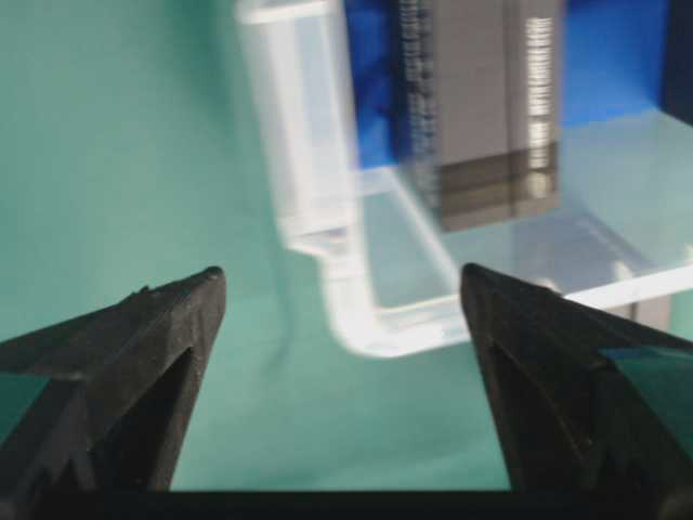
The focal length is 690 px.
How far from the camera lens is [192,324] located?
0.474ft

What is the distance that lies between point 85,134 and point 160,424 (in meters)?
0.262

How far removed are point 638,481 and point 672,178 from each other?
295 mm

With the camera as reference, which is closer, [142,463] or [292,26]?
[142,463]

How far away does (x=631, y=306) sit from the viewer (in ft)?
1.209

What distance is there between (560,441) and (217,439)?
1.236ft

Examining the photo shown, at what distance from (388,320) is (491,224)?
75 millimetres

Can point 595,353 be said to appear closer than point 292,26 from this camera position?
Yes

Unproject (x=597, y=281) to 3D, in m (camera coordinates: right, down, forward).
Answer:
(0.102, 0.010, 0.270)

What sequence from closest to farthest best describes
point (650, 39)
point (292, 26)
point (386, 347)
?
1. point (292, 26)
2. point (386, 347)
3. point (650, 39)

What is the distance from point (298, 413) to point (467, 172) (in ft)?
0.811

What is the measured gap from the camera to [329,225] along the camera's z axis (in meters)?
0.233

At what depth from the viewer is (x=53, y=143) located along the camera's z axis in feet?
1.174

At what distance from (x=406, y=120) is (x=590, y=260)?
102mm

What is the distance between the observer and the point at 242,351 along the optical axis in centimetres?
44.0

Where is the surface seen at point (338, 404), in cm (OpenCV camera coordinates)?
(0.2, 10.3, 47.4)

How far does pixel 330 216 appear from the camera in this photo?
231 millimetres

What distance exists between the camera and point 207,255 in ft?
1.323

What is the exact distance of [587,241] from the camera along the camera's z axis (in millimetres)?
298

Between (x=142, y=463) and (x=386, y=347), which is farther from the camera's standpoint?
(x=386, y=347)

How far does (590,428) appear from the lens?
9.0 cm

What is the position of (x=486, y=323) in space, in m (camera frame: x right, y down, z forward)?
(0.031, 0.014, 0.139)

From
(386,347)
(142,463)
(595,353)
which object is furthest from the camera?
(386,347)
